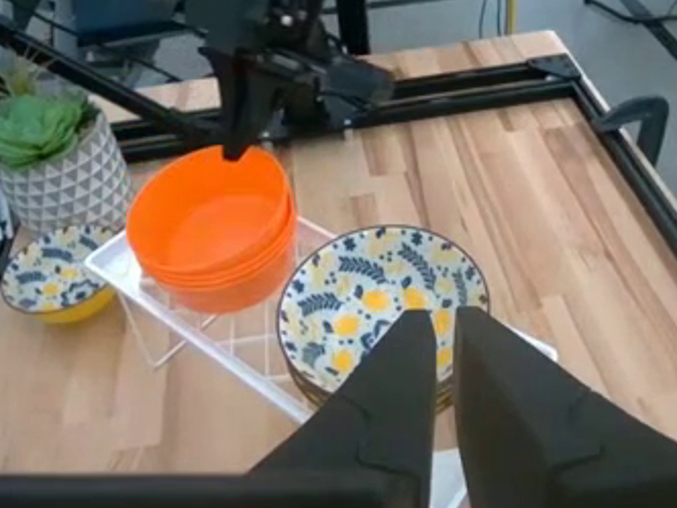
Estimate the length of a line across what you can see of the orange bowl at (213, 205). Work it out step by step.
Physical size ≈ 12.1 cm
Opposite edges: (129, 238), (288, 185)
Size in the image = sqrt((288 - 129)^2 + (238 - 185)^2) = 168 px
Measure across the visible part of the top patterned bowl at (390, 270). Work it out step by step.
Physical size ≈ 12.5 cm
Opposite edges: (280, 314), (488, 302)
Size in the image = sqrt((488 - 280)^2 + (314 - 302)^2) = 208 px
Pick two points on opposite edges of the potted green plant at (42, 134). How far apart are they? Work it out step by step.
Physical size ≈ 18.5 cm
Opposite edges: (8, 66), (86, 223)
Size in the image = sqrt((86 - 8)^2 + (223 - 66)^2) = 175 px
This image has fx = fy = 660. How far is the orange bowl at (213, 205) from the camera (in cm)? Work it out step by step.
Depth = focal length * physical size / size in the image = 660 * 12.1 / 168 = 47.5 cm
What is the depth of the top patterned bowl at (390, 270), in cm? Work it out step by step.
Depth = focal length * physical size / size in the image = 660 * 12.5 / 208 = 39.7 cm
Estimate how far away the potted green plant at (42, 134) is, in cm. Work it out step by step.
Depth = focal length * physical size / size in the image = 660 * 18.5 / 175 = 69.8 cm
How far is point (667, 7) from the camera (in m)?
2.808
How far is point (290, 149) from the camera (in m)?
0.860
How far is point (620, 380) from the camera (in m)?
0.589
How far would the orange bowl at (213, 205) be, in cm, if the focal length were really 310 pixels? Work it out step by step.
Depth = focal length * physical size / size in the image = 310 * 12.1 / 168 = 22.3 cm
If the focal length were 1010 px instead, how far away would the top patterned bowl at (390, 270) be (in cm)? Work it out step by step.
Depth = focal length * physical size / size in the image = 1010 * 12.5 / 208 = 60.7 cm
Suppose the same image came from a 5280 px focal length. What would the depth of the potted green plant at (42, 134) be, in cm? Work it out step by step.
Depth = focal length * physical size / size in the image = 5280 * 18.5 / 175 = 558.2 cm
